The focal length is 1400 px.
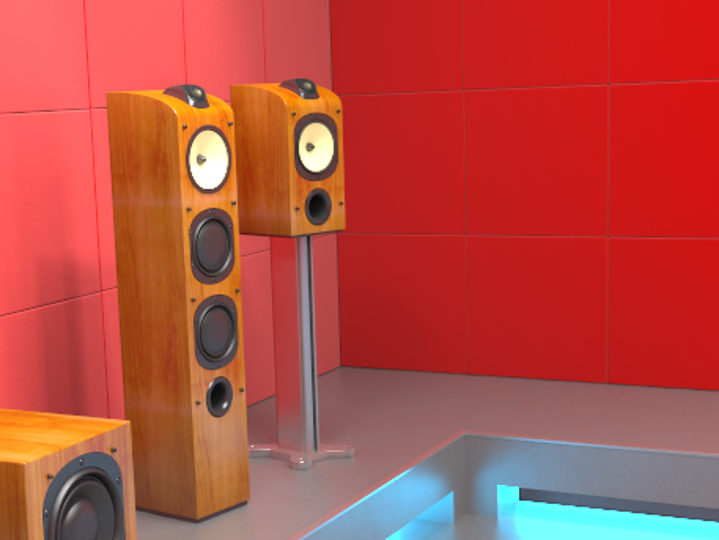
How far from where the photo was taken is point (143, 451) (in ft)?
11.2

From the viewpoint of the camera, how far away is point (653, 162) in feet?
15.3

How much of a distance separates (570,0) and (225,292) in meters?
1.90

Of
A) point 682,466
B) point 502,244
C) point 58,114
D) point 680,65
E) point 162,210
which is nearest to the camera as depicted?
point 162,210

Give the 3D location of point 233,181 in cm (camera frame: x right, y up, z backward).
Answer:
(-31, 21, -339)

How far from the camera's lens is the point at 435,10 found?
4.90 metres

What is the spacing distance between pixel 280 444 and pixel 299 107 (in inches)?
37.9

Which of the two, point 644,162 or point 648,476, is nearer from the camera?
point 648,476

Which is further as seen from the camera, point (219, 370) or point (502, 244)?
point (502, 244)

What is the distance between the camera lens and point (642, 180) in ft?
15.3

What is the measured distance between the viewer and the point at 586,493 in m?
4.05

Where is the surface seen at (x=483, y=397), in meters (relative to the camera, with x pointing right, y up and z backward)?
(0.41, -0.42, -4.65)

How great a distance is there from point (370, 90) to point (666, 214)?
3.69 feet

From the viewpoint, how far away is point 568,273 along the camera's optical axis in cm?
482

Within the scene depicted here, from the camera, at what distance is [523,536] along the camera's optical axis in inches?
158

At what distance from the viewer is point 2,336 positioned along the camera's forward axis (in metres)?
3.43

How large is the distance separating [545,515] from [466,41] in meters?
1.66

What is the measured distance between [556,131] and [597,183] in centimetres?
22

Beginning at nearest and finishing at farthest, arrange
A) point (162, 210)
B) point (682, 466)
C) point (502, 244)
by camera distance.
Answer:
point (162, 210)
point (682, 466)
point (502, 244)

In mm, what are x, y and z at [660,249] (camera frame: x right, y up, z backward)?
(977, 64, -4684)

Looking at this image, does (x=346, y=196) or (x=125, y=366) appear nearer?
(x=125, y=366)

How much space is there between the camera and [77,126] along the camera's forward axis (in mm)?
3706

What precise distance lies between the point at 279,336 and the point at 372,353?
1281 mm
